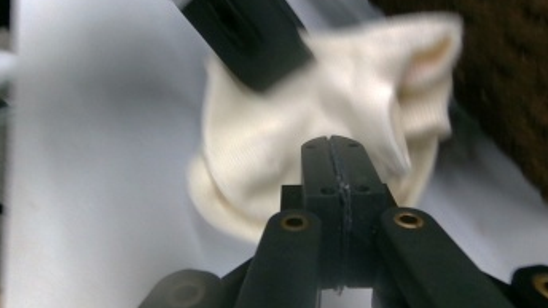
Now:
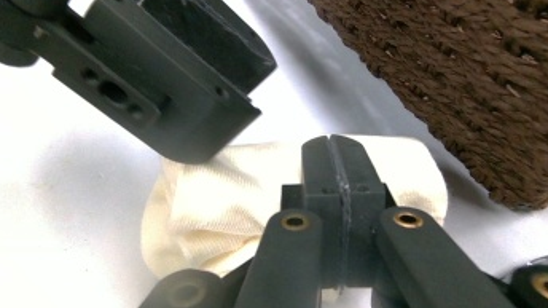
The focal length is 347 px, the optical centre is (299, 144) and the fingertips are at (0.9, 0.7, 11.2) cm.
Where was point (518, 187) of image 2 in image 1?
out of view
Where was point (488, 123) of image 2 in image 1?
out of view
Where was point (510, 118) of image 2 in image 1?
out of view
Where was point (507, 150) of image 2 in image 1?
out of view
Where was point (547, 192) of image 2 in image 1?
out of view
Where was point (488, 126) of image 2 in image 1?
out of view
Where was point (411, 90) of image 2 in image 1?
[470, 82]
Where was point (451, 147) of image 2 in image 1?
[507, 144]
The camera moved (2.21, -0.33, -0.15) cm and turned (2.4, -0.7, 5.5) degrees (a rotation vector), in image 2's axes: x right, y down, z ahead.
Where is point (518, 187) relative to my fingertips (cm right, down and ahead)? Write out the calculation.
In image 1: out of view, so can't triangulate
Depth by eye ≈ 10.9 cm
Right of the camera = (x - centre x) · depth / focal length = (518 - 299) · 10.9 / 347 = 6.9 cm
Down from the camera = (y - centre y) · depth / focal length = (187 - 144) · 10.9 / 347 = 1.4 cm
From the fingertips = (right, down, depth) - fingertips = (6.9, 1.4, 10.9) - (0.9, 0.7, 11.2) = (6.0, 0.7, -0.3) cm
Between the fingers? no
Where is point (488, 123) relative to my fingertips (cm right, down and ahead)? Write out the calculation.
In image 1: out of view, so can't triangulate
Depth by eye ≈ 10.8 cm
Right of the camera = (x - centre x) · depth / focal length = (488 - 299) · 10.8 / 347 = 5.9 cm
Down from the camera = (y - centre y) · depth / focal length = (123 - 144) · 10.8 / 347 = -0.7 cm
From the fingertips = (right, down, depth) - fingertips = (5.9, -0.7, 10.8) - (0.9, 0.7, 11.2) = (5.0, -1.4, -0.4) cm
Between the fingers? no
